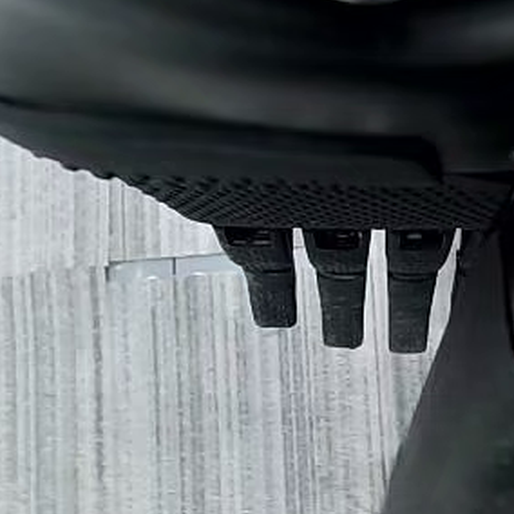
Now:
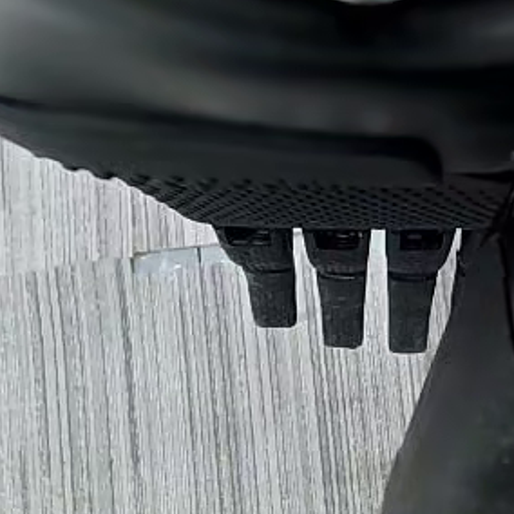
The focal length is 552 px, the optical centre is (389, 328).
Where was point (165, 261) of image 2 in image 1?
[140, 271]
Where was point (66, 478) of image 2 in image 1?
[31, 485]
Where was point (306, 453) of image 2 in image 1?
[271, 470]
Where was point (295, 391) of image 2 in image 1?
[263, 407]
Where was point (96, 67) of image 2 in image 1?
on the gripper
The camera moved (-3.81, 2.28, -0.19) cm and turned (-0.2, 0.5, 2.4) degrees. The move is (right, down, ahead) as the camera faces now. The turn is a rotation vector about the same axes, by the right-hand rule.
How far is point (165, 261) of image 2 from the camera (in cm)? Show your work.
Same point in image 1: (140, 271)
Lens distortion: small
With the camera's turn undone = (140, 271) rotated by (0.2, -0.5, -2.4) degrees = (132, 279)
Parallax in x = 132 - 165 = -33 px
Pixels from centre = 132 - 389 = -257 px
Depth = (focal length × move right - pixels from centre × move ahead) / parallax = (552 × (-3.81) - (-257) × (-0.19)) / (-33) = (-2103.12 - 48.83) / (-33) = -2151.95 / (-33) = 65.2 cm
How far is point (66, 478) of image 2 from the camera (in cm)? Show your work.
Same point in image 1: (31, 485)
Lens distortion: small
With the camera's turn undone = (31, 485) rotated by (0.2, -0.5, -2.4) degrees = (31, 499)
Parallax in x = 31 - 66 = -35 px
Pixels from centre = 31 - 389 = -358 px
Depth = (focal length × move right - pixels from centre × move ahead) / parallax = (552 × (-3.81) - (-358) × (-0.19)) / (-35) = (-2103.12 - 68.02) / (-35) = -2171.14 / (-35) = 62.0 cm
